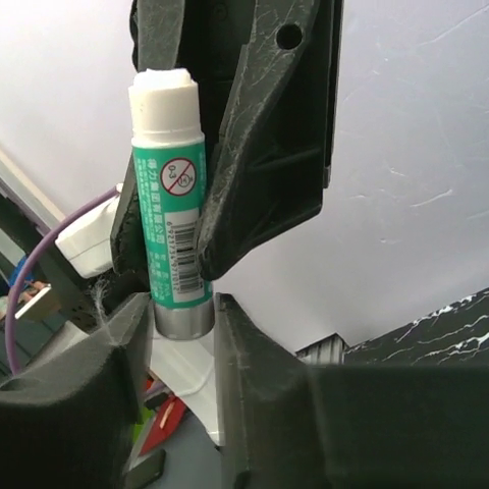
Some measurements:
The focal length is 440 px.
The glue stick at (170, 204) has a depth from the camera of 11.6 cm.
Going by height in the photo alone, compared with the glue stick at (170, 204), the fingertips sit lower.
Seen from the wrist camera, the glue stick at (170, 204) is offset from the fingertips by 0.1 cm to the left.
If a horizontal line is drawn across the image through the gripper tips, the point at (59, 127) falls above it.
